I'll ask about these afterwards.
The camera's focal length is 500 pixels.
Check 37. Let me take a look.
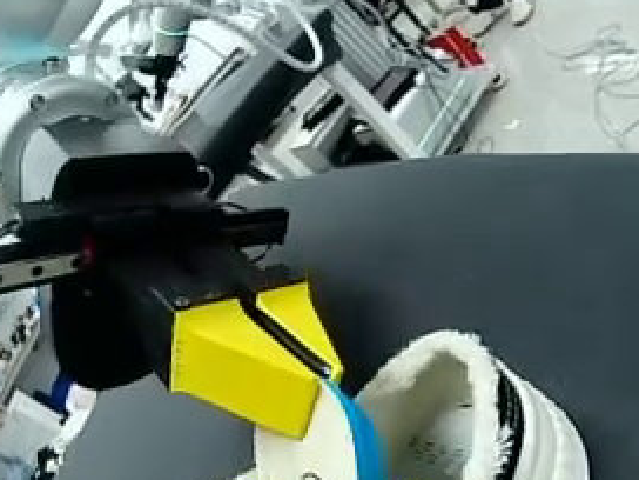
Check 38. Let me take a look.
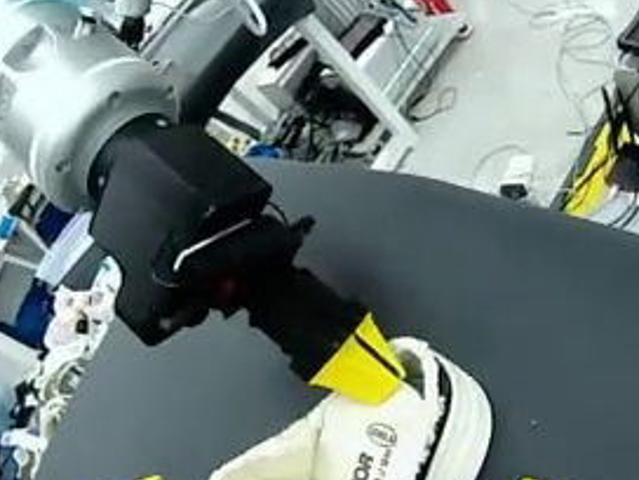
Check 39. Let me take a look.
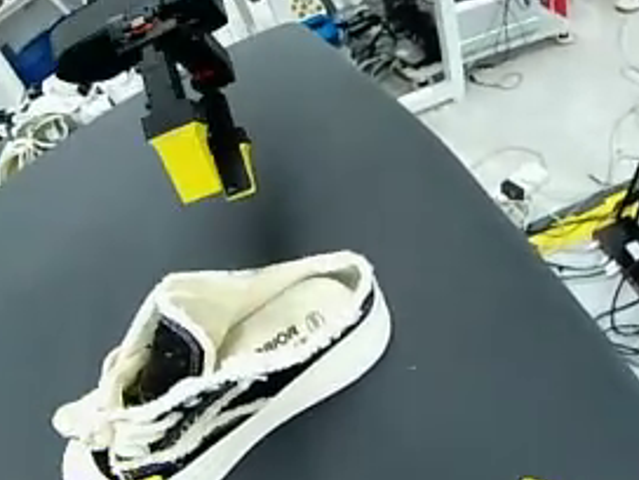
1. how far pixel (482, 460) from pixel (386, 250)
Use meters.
0.175 metres
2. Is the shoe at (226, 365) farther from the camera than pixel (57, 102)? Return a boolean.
False
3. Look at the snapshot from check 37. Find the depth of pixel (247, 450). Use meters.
0.266 metres
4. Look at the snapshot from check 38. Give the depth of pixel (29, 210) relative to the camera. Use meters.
3.789 metres
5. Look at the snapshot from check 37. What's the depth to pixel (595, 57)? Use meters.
1.562 metres
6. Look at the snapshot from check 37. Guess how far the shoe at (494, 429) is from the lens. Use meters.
0.105 metres
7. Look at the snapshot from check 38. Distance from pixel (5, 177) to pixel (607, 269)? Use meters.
4.934 metres
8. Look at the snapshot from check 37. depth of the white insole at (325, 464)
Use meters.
0.114 metres
